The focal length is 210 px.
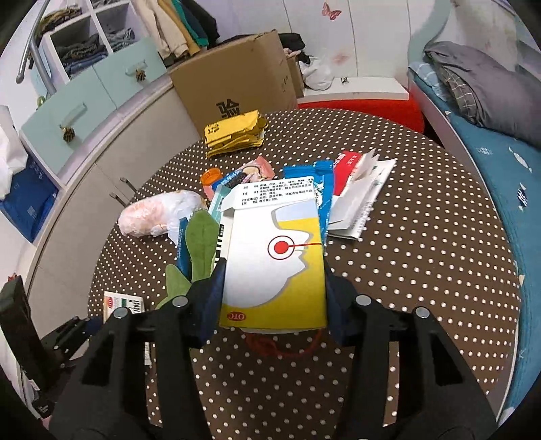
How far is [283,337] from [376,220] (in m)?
0.132

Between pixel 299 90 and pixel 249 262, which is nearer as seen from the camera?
pixel 249 262

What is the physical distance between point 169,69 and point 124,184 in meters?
0.679

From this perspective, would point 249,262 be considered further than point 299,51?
No

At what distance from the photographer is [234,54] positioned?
0.599 m

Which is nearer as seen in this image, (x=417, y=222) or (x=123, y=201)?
(x=417, y=222)

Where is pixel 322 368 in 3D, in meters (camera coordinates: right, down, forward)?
(0.037, 0.117, 0.116)

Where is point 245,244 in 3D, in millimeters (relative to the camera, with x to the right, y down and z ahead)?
(-14, 19, 107)

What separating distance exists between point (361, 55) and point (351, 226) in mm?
1427

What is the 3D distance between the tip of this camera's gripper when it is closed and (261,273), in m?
0.034

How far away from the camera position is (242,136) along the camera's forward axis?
0.937ft

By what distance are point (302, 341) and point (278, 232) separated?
96mm

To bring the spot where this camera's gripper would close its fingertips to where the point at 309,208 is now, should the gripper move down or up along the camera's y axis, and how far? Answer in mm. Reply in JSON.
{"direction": "up", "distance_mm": 36}

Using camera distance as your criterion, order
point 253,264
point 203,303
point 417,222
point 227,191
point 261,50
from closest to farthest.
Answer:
1. point 203,303
2. point 253,264
3. point 417,222
4. point 227,191
5. point 261,50

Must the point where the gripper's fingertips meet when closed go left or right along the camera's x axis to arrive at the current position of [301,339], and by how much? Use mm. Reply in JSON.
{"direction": "right", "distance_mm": 21}

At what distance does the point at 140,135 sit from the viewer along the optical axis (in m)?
0.647

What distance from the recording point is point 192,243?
0.579 ft

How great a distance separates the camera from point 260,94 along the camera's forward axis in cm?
74.5

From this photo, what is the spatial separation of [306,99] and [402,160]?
104.5 cm

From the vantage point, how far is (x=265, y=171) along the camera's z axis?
0.769 feet

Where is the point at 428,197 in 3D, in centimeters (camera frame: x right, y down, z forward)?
(16.4, -1.1, 17.3)

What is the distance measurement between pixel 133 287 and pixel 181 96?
87.0 centimetres

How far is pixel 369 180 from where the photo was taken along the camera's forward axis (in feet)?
0.580

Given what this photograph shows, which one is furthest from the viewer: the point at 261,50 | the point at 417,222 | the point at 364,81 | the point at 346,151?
the point at 364,81

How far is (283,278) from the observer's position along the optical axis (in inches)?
3.65

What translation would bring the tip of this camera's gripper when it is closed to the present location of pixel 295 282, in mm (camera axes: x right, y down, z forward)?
(10, -3, -39)

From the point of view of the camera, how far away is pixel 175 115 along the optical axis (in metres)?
0.812
